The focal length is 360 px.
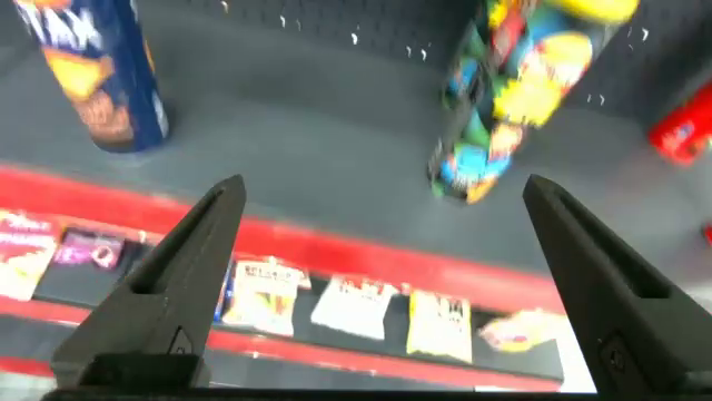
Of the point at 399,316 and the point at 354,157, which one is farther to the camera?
the point at 399,316

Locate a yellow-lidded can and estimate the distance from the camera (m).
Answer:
[517, 95], 0.260 m

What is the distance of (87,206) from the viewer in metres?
0.31

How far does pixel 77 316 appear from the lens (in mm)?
639

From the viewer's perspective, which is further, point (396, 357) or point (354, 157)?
point (396, 357)

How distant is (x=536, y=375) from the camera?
0.74 metres

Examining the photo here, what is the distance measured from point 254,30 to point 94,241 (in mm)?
498

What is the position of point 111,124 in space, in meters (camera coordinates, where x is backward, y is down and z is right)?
(-0.286, -0.061, -0.192)

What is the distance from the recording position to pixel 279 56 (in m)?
0.45

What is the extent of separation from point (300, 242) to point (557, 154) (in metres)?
0.34

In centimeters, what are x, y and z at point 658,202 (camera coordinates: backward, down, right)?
(-44.1, 0.0, 36.9)

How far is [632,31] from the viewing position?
1.531 ft

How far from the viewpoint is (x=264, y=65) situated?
1.430 ft

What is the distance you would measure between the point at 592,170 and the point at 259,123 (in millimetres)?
401

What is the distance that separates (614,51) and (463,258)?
1.272 ft

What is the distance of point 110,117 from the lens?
0.919 feet

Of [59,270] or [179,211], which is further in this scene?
[59,270]

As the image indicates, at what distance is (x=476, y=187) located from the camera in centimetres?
33.9
